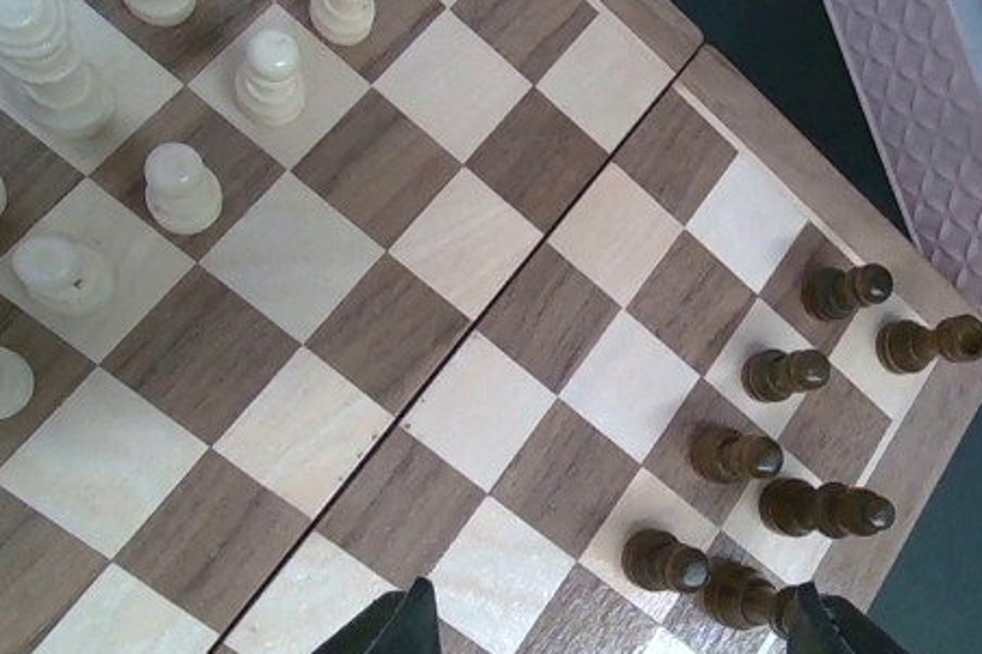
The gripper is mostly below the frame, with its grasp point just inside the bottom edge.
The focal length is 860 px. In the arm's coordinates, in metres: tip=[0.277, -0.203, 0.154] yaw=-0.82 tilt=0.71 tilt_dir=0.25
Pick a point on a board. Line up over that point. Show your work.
Board: pixel (457, 405)
Going straight down, the gripper lands at: (428, 554)
Error right in the picture ≈ 0.006 m
Error up in the picture ≈ 0.037 m
Picture right, in the arm's axes = (cos(yaw), sin(yaw)) = (cos(-0.82), sin(-0.82)) = (0.682, -0.731)
Picture up, in the arm's axes = (-sin(yaw), cos(yaw)) = (0.731, 0.682)
Move = error right · picture right + error up · picture up = 0.006 · (0.682, -0.731) + 0.037 · (0.731, 0.682) = (0.031, 0.021) m
New position = tip + move = (0.277, -0.203) + (0.031, 0.021) = (0.308, -0.182) m
Length of the move = √(0.031² + 0.021²) = 0.037 m
Lined up before the move (within 0.02 m)? 0.037 ≥ 0.02, so no
